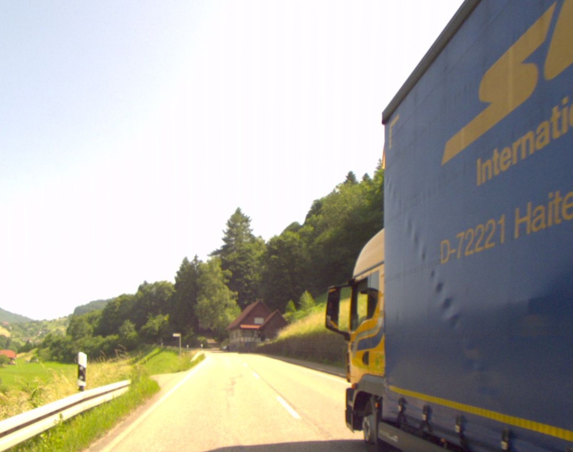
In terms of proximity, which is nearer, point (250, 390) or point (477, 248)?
point (477, 248)

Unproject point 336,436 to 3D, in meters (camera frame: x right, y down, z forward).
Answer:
(0.85, 3.63, 8.14)

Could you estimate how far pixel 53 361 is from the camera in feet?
24.3

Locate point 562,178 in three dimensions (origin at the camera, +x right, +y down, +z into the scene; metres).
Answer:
(1.36, -0.19, 2.80)

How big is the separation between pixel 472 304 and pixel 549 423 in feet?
3.45

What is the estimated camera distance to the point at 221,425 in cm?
907

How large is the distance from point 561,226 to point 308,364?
31179mm

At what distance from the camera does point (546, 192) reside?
295 centimetres

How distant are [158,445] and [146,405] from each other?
4.87m

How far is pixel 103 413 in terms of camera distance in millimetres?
8096

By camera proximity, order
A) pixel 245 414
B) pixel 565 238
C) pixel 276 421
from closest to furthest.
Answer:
pixel 565 238 → pixel 276 421 → pixel 245 414

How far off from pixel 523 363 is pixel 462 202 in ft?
4.42

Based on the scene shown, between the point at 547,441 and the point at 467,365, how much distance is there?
0.94 m

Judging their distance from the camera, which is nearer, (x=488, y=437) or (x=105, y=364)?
(x=488, y=437)

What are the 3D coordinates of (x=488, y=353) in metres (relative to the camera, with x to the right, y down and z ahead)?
(1.29, 0.85, 3.28)

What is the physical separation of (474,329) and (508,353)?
449 millimetres

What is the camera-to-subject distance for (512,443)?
2.89 m

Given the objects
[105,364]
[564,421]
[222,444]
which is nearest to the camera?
[564,421]

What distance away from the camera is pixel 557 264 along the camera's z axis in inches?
109

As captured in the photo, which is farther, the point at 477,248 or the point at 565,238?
the point at 477,248

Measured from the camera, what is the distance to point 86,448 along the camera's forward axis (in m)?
6.48

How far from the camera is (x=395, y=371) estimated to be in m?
5.26

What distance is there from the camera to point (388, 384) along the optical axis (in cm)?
545
